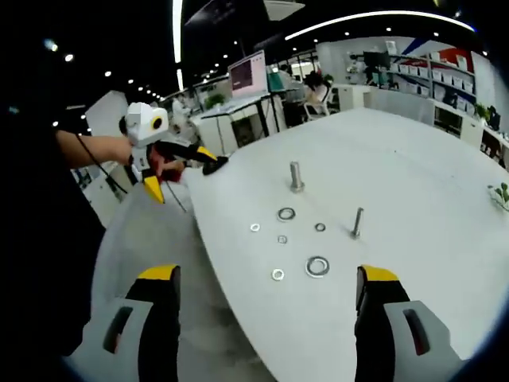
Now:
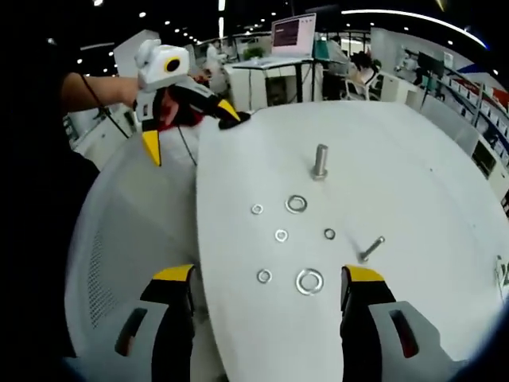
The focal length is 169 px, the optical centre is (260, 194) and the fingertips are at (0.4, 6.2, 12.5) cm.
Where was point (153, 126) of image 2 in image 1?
[151, 174]
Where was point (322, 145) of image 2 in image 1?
[293, 162]
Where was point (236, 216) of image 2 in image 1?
[238, 238]
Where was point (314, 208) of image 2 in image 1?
[301, 213]
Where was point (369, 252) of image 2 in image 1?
[357, 227]
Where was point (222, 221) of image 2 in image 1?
[227, 244]
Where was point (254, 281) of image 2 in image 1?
[269, 280]
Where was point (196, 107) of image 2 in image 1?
[179, 156]
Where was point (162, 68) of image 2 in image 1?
[149, 126]
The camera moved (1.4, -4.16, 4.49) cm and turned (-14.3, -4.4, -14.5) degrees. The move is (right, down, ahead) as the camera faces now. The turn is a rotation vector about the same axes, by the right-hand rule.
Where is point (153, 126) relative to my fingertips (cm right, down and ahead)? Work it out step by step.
In image 1: (151, 174)
Lens distortion: too large to triangulate
Estimated depth ≈ 17.8 cm
Right of the camera ≈ -14.0 cm
Down from the camera ≈ -9.0 cm
Offset = (right, down, depth) − fingertips = (-14.0, -9.0, 17.8) − (0.4, 6.2, 12.5) = (-14.4, -15.2, 5.3) cm
Between the fingers? no
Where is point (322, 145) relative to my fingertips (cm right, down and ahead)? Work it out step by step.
In image 1: (293, 162)
Lens distortion: too large to triangulate
Estimated depth ≈ 25.5 cm
Right of the camera ≈ 10.2 cm
Down from the camera ≈ -8.1 cm
Offset = (right, down, depth) − fingertips = (10.2, -8.1, 25.5) − (0.4, 6.2, 12.5) = (9.8, -14.3, 13.0) cm
Between the fingers? no
